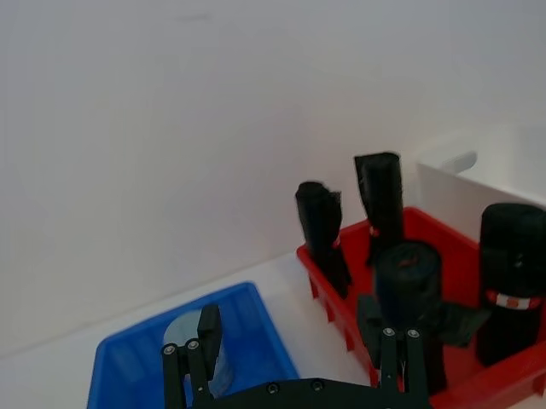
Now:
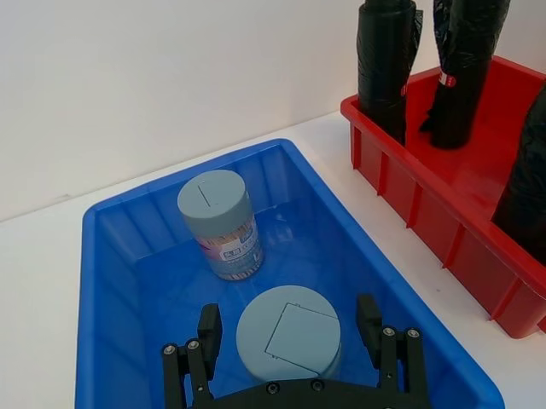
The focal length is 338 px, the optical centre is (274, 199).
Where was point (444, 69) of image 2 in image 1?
[370, 223]
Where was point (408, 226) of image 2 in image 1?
[348, 349]
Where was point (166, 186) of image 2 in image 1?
[161, 322]
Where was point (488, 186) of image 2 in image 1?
hidden
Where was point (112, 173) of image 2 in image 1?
[123, 304]
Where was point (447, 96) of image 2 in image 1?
[376, 242]
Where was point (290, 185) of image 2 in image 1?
[257, 317]
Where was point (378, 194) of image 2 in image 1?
[329, 321]
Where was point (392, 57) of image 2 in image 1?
[321, 224]
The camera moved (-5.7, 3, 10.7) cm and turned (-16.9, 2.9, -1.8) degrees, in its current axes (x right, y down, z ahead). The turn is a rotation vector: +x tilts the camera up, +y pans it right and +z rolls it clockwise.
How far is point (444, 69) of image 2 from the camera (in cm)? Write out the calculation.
In image 1: (370, 223)
Lens distortion: small
Without the rotation = (370, 223) rotated by (16.9, -2.9, 1.8) degrees = (354, 125)
Disparity in x = 354 - 444 = -90 px
Pixels from centre = 354 - 274 = 80 px
Depth = (focal length * move right - pixels from centre * move ahead) / disparity = (338 * (-5.7) - 80 * 10.7) / (-90) = (-1926.6 - 856) / (-90) = -2782.6 / (-90) = 30.9 cm
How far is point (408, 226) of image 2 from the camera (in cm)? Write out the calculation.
In image 1: (348, 349)
Lens distortion: small
Without the rotation = (348, 349) rotated by (16.9, -2.9, 1.8) degrees = (322, 242)
Disparity in x = 322 - 408 = -86 px
Pixels from centre = 322 - 274 = 48 px
Depth = (focal length * move right - pixels from centre * move ahead) / disparity = (338 * (-5.7) - 48 * 10.7) / (-86) = (-1926.6 - 513.6) / (-86) = -2440.2 / (-86) = 28.4 cm
